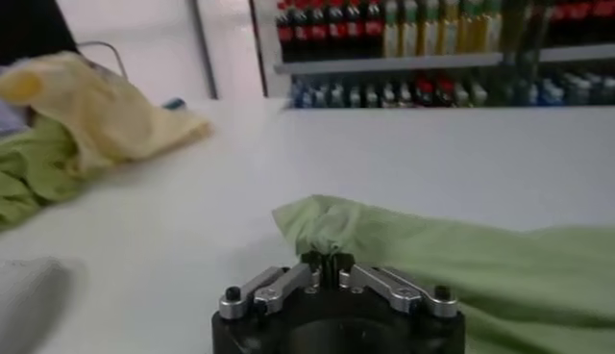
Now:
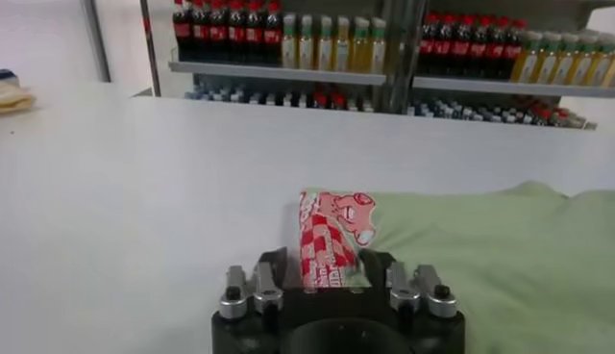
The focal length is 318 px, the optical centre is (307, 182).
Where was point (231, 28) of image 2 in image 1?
[332, 25]
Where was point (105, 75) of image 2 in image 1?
[211, 85]
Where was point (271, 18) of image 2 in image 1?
[372, 9]
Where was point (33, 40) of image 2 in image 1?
[154, 59]
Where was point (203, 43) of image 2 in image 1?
[306, 44]
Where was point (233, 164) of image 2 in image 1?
[418, 181]
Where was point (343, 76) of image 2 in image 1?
[451, 59]
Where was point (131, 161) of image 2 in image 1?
[321, 181]
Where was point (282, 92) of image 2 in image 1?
[382, 82]
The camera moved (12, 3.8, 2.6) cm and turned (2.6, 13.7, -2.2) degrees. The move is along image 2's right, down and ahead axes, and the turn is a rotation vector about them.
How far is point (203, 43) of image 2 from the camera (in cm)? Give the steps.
In image 1: (306, 44)
Lens distortion: small
Corrected for the turn = (306, 44) rotated by (-2.6, -13.7, 2.2) degrees = (234, 56)
Parallax in x = 234 - 203 = 31 px
Pixels from centre = 234 - 307 = -73 px
Depth = (focal length * move right - pixels from centre * move ahead) / parallax = (318 * 12 - (-73) * 2.6) / 31 = (3816 - (-189.8)) / 31 = 4005.8 / 31 = 129.2 cm
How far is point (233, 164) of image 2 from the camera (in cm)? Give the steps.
In image 1: (418, 181)
Lens distortion: small
Corrected for the turn = (418, 181) rotated by (-2.6, -13.7, 2.2) degrees = (338, 198)
Parallax in x = 338 - 233 = 105 px
Pixels from centre = 338 - 307 = 31 px
Depth = (focal length * move right - pixels from centre * move ahead) / parallax = (318 * 12 - 31 * 2.6) / 105 = (3816 - 80.6) / 105 = 3735.4 / 105 = 35.6 cm
